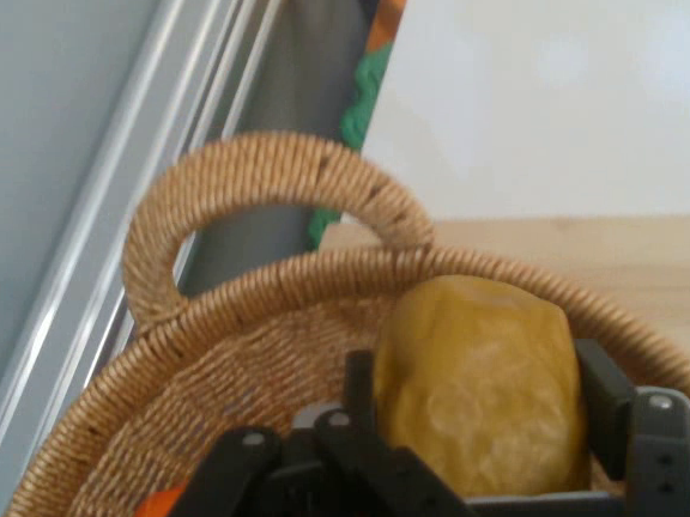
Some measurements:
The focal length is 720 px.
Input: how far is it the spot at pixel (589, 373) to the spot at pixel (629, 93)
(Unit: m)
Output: 0.214
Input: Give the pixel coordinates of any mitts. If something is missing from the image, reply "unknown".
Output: unknown
